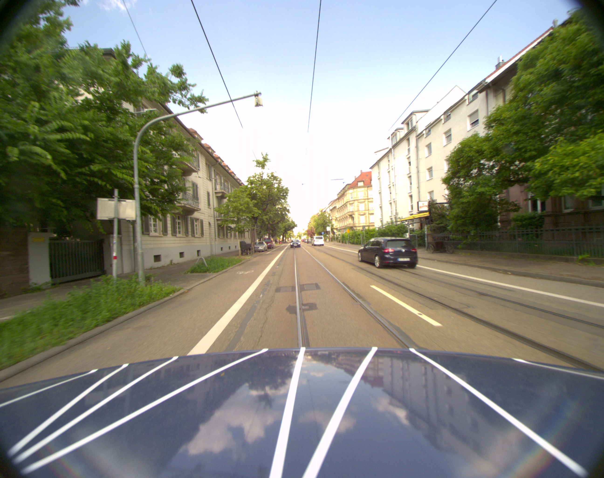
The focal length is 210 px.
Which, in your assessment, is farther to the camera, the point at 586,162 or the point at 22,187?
the point at 586,162

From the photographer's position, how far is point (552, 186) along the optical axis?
7.37m

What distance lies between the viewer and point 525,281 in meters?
7.73

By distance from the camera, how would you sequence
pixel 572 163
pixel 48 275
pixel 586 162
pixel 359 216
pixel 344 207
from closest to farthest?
pixel 586 162 < pixel 572 163 < pixel 48 275 < pixel 359 216 < pixel 344 207

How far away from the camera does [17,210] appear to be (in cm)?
562

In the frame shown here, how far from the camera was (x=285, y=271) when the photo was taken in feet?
36.1

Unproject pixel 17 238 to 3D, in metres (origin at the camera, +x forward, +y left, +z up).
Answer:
(6.88, 9.26, 0.08)

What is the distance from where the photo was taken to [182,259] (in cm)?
1679

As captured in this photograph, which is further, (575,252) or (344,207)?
(344,207)

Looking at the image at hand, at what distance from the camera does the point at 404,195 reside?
31971 millimetres

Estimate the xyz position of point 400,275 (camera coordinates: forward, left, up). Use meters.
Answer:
(8.74, -4.00, -1.42)

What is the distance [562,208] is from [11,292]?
24.9 meters

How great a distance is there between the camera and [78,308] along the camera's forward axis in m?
4.97

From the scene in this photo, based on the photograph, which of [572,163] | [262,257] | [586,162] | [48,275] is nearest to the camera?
[586,162]

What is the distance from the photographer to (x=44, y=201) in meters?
6.83

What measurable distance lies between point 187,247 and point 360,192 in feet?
175

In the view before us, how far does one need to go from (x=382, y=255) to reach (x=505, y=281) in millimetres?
4216

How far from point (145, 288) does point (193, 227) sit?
42.8 ft

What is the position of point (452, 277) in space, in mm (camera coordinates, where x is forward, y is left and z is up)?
(8543, -6011, -1438)

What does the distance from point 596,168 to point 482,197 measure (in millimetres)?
4490

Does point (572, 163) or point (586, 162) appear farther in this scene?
point (572, 163)

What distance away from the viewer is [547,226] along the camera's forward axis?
41.3 feet

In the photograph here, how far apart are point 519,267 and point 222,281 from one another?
44.0 feet
